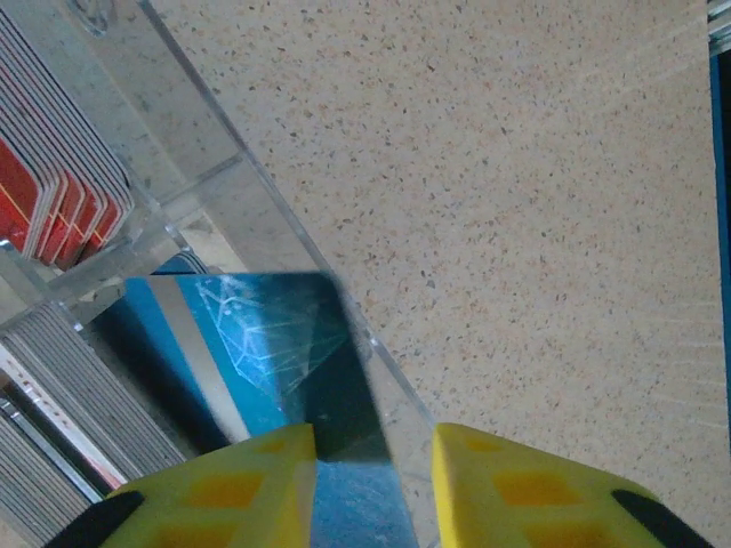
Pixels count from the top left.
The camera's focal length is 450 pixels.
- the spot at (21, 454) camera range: 102 millimeters
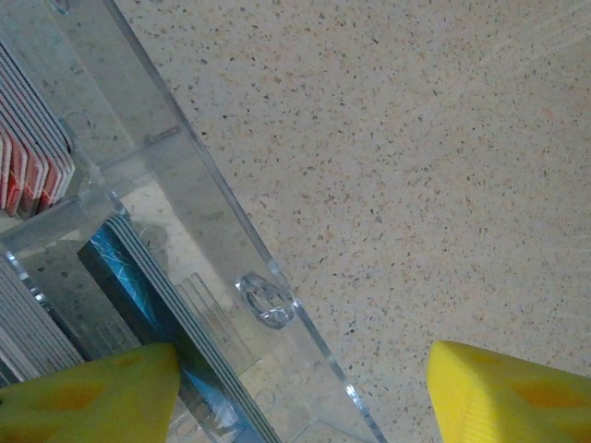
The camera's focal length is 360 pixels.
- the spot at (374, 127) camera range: 229 millimeters
